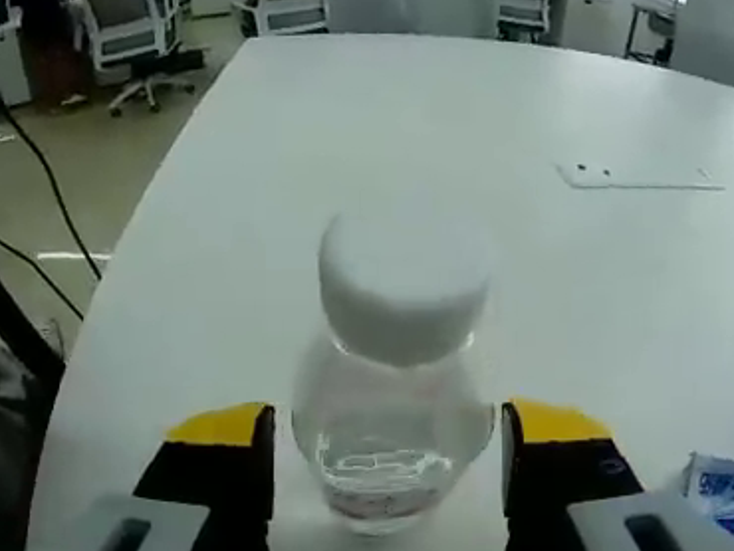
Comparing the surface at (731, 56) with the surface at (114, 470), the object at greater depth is the surface at (731, 56).
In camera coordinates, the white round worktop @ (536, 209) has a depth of 369 mm.
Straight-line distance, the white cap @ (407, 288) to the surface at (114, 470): 230 mm.
